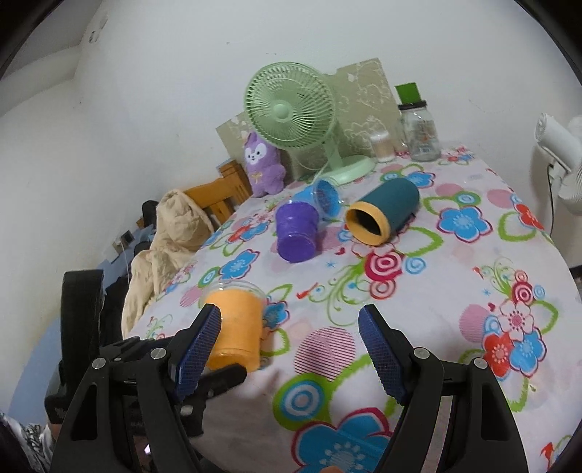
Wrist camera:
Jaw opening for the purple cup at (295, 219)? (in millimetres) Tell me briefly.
The purple cup at (295, 219) is roughly 57 millimetres across.
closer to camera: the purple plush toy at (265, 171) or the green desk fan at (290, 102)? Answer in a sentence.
Checking the purple plush toy at (265, 171) against the green desk fan at (290, 102), the one with less depth is the green desk fan.
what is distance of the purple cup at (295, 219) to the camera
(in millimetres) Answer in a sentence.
The camera is separated from the purple cup at (295, 219) by 316 millimetres.
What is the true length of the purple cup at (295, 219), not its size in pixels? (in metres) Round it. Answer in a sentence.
The object referred to as the purple cup at (295, 219) is roughly 0.09 metres long.
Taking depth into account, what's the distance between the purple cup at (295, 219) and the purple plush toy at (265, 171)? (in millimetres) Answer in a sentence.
The vector from the purple cup at (295, 219) to the purple plush toy at (265, 171) has a length of 394 millimetres.
